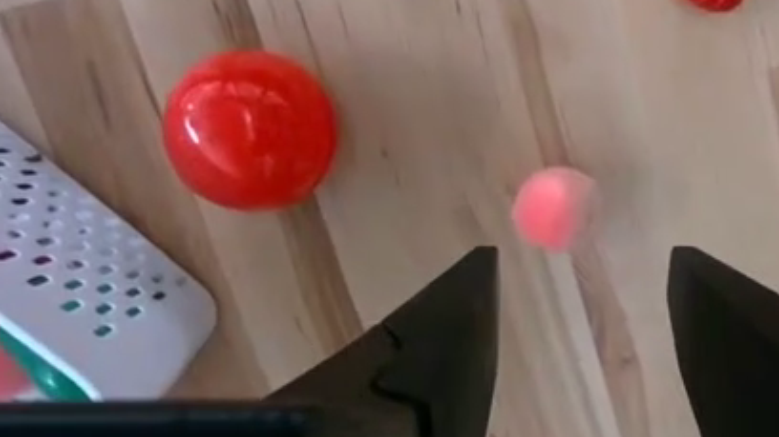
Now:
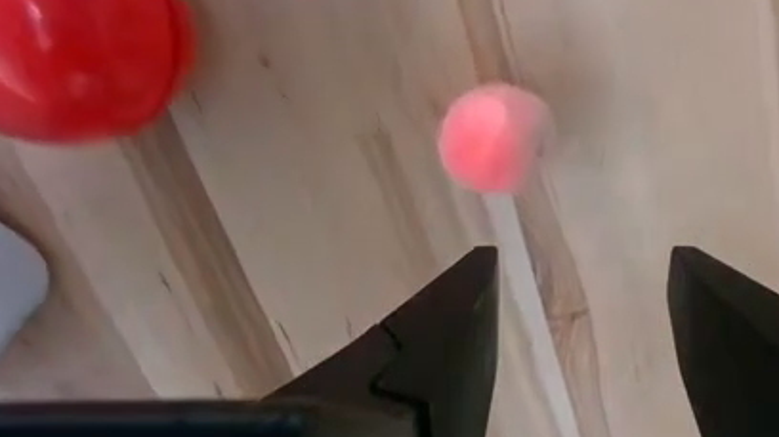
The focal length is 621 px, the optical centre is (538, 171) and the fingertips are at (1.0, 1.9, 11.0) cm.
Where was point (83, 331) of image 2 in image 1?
[233, 361]
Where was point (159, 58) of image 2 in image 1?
[320, 149]
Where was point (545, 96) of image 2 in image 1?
[593, 175]
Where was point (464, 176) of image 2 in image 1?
[531, 237]
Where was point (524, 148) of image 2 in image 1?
[578, 214]
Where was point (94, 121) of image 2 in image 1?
[272, 193]
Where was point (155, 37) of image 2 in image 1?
[319, 134]
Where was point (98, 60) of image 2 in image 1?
[282, 148]
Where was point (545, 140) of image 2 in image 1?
[594, 208]
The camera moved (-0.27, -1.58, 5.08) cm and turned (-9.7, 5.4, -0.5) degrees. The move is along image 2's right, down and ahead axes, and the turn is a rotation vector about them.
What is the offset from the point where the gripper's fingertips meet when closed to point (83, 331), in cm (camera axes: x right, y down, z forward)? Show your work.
Same point in image 1: (233, 361)
Lens distortion: small
With the camera's turn undone = (233, 361) rotated by (9.7, -5.4, 0.5) degrees = (168, 254)
Disparity in x = 168 - 83 = 85 px
Pixels from centre = 168 - 538 = -370 px
Depth = (focal length × move right - pixels from centre × move ahead) / disparity = (621 × (-0.27) - (-370) × 5.08) / 85 = (-167.67 - (-1879.6)) / 85 = 1711.93 / 85 = 20.1 cm
Right of the camera ≈ -15.0 cm
Down from the camera ≈ 5.2 cm
Offset = (right, down, depth) - fingertips = (-15.0, 5.2, 20.1) - (1.0, 1.9, 11.0) = (-16.0, 3.3, 9.1) cm
Between the fingers? no
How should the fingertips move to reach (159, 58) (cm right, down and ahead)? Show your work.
Same point in image 1: (320, 149)
Lens distortion: small
With the camera's turn undone = (320, 149) rotated by (9.7, -5.4, 0.5) degrees = (247, 37)
Disparity in x = 247 - 159 = 88 px
Pixels from centre = 247 - 538 = -291 px
Depth = (focal length × move right - pixels from centre × move ahead) / disparity = (621 × (-0.27) - (-291) × 5.08) / 88 = (-167.67 - (-1478.28)) / 88 = 1310.61 / 88 = 14.9 cm
Right of the camera = (x - centre x) × depth / focal length = (159 - 538) × 14.9 / 621 = -9.1 cm
Down from the camera = (y - centre y) × depth / focal length = (58 - 171) × 14.9 / 621 = -2.7 cm
Offset = (right, down, depth) - fingertips = (-9.1, -2.7, 14.9) - (1.0, 1.9, 11.0) = (-10.1, -4.6, 3.9) cm
Between the fingers? no
